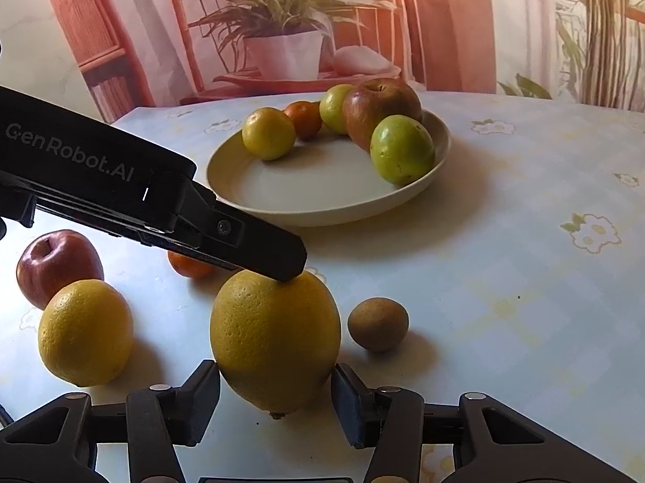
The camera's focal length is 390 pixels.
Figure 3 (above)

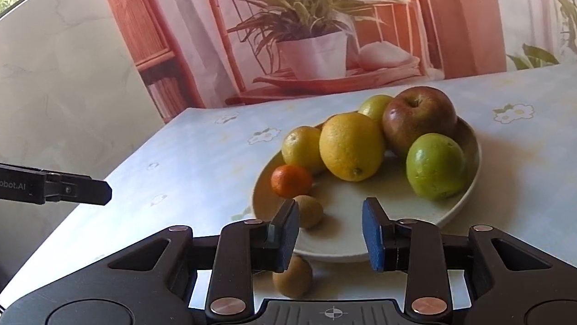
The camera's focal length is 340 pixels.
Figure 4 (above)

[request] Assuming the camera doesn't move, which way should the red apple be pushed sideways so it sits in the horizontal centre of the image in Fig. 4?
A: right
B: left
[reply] B
